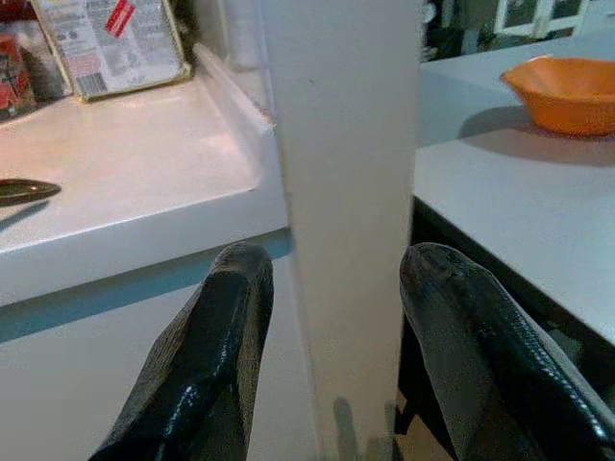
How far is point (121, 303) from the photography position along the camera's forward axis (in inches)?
10.28

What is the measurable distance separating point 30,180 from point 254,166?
0.161 metres

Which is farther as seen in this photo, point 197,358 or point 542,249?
point 542,249

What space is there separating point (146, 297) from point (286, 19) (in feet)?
0.642

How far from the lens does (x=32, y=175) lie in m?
0.300

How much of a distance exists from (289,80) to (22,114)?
41.4 centimetres

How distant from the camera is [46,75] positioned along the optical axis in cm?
50.7

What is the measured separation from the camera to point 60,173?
0.298 m

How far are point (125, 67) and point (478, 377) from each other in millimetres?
528

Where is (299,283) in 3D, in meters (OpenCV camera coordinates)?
(-0.008, 0.045, 0.304)

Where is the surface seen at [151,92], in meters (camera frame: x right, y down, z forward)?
(-0.200, -0.170, 0.491)

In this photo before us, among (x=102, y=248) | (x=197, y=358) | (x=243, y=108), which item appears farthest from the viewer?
(x=243, y=108)

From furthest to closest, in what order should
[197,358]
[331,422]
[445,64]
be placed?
[445,64]
[331,422]
[197,358]

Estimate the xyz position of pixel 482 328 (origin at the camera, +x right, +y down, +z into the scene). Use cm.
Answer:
(2.9, 1.7, 6.5)

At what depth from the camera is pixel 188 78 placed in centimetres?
51.4

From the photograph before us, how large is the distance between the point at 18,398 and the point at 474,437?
32.3cm

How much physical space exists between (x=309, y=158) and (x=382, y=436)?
1.279 feet

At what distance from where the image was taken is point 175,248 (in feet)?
0.798

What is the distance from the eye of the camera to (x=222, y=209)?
0.242m

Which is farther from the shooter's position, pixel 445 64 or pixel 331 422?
pixel 445 64

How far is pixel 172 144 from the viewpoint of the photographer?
325 mm

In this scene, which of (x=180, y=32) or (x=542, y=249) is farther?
(x=180, y=32)

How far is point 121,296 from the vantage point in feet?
0.848
